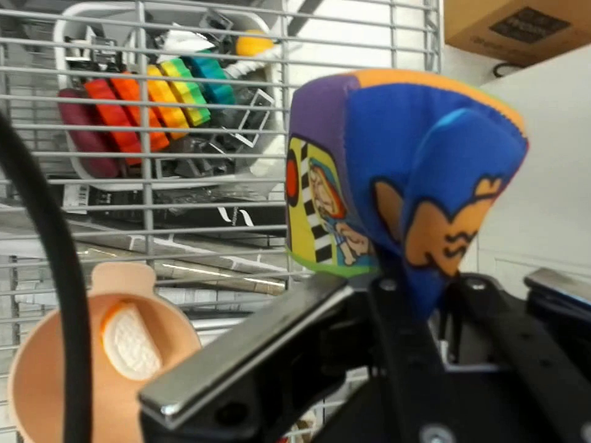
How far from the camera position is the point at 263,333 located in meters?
0.101

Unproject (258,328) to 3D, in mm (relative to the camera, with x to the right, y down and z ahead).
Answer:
(-8, 24, 103)

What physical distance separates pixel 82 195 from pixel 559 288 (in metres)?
0.834

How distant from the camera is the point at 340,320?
0.118 meters

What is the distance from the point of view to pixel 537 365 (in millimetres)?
84

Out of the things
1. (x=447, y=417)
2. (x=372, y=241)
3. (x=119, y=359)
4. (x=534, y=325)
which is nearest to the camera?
(x=447, y=417)

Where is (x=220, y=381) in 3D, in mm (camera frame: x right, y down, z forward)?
(-14, 30, 87)

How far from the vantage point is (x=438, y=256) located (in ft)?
0.411

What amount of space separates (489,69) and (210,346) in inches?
59.44

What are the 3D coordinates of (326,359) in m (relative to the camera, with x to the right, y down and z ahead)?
(0.009, 0.037, 0.122)

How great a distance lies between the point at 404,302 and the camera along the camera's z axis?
112 mm

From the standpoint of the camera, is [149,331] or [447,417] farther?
[149,331]

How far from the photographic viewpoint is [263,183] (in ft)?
2.833

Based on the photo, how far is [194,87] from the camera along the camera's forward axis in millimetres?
752

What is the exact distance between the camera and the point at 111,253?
0.846m

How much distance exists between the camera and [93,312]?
329 millimetres

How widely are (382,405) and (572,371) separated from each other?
0.036m

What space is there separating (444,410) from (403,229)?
0.065 meters

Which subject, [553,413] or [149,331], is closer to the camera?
[553,413]

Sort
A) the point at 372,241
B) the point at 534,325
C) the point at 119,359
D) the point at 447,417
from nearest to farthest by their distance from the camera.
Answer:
the point at 447,417 < the point at 534,325 < the point at 372,241 < the point at 119,359

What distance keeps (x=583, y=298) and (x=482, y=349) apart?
0.109 ft

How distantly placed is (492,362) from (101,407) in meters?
0.328
